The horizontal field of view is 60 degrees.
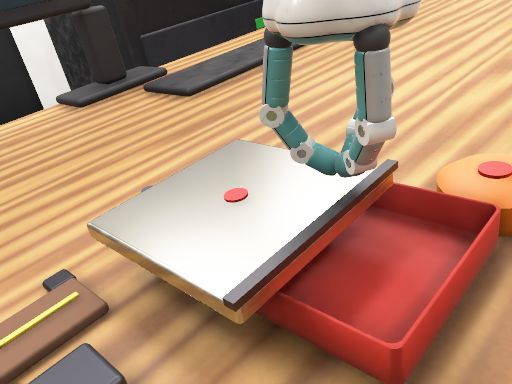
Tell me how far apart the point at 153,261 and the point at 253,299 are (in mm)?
83

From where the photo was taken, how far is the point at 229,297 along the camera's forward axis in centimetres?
24.4

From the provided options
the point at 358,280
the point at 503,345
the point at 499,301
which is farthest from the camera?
the point at 358,280

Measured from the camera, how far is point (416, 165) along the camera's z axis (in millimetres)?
470

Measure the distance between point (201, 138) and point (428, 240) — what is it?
389 millimetres

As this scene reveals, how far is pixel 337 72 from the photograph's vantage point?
829mm

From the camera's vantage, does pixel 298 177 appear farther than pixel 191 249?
Yes

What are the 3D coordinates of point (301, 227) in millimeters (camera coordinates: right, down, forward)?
(31, 24, 301)

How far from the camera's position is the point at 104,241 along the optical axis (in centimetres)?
34.8

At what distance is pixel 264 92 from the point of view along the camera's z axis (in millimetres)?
294

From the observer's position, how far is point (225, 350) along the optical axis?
29.8 centimetres

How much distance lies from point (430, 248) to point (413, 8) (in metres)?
0.184

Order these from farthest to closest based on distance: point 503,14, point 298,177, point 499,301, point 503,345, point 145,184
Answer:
1. point 503,14
2. point 145,184
3. point 298,177
4. point 499,301
5. point 503,345

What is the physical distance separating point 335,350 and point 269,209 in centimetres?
10.9

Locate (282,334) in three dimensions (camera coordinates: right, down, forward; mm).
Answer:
(18, 97, 301)

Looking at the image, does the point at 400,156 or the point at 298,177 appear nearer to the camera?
the point at 298,177

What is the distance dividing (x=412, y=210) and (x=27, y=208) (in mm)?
451

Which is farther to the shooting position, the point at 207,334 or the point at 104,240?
the point at 104,240

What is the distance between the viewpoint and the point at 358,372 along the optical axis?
0.265 m

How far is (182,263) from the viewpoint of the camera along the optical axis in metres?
0.290

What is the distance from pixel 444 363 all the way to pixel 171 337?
0.591 ft

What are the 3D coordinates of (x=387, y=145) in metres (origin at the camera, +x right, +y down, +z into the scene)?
(0.155, -0.055, 0.524)

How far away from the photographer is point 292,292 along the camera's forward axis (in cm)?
33.0
